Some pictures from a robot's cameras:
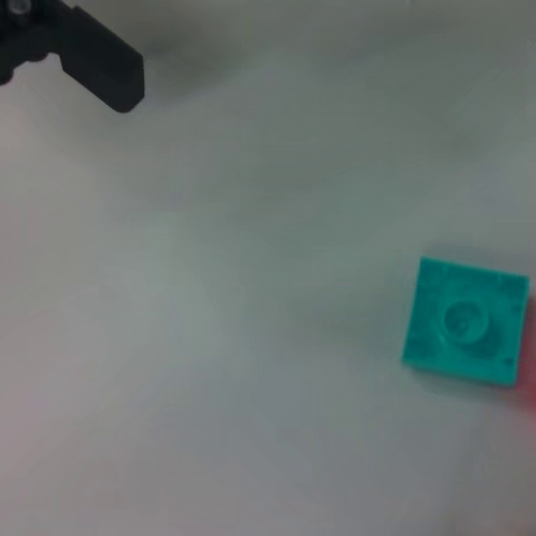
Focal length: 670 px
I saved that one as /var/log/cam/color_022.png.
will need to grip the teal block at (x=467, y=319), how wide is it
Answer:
Around 3.3 cm.
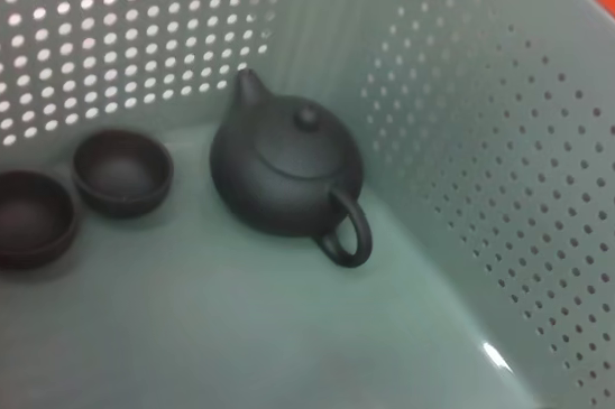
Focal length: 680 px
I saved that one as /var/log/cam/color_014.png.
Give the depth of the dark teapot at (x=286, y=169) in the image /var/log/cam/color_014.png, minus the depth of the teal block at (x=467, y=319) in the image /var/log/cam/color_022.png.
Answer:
12.8 cm.
